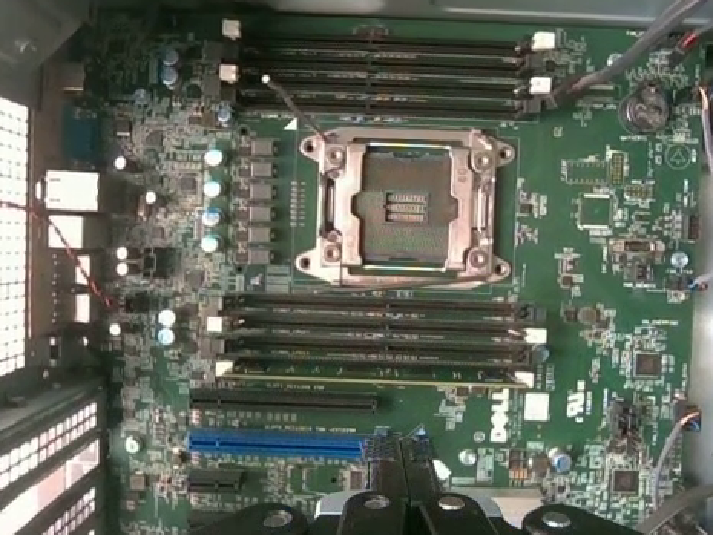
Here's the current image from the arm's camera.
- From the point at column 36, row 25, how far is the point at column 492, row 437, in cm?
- 26.7 centimeters.
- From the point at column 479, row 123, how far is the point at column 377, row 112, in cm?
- 5.0 centimeters.
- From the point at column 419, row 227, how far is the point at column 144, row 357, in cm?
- 15.0 centimeters.
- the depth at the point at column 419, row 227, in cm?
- 29.3 centimeters.
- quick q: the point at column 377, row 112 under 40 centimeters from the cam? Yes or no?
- Yes.
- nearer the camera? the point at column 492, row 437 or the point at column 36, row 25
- The point at column 36, row 25.
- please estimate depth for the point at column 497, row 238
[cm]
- 29.5 centimeters.
